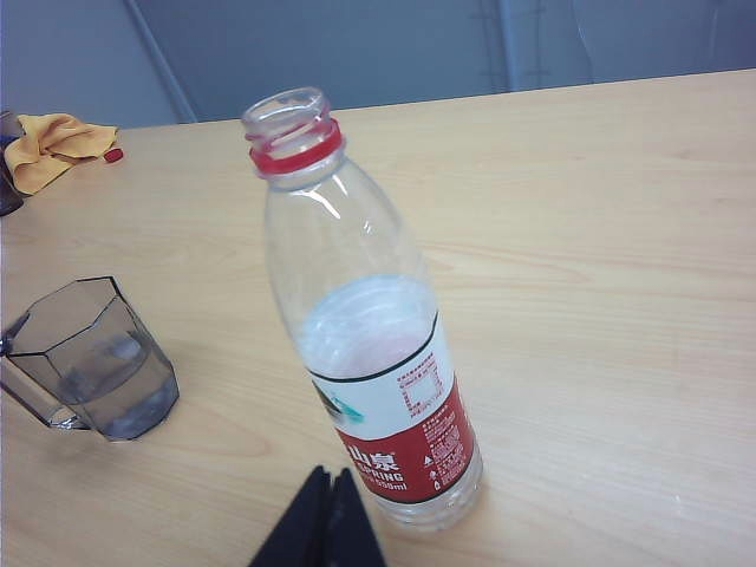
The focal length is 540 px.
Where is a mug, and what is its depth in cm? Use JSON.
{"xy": [100, 360], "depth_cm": 35.3}
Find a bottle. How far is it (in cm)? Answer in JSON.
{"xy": [362, 319], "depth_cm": 19.9}
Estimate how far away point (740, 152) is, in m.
0.473
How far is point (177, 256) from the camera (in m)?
0.609
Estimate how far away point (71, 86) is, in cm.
211.3
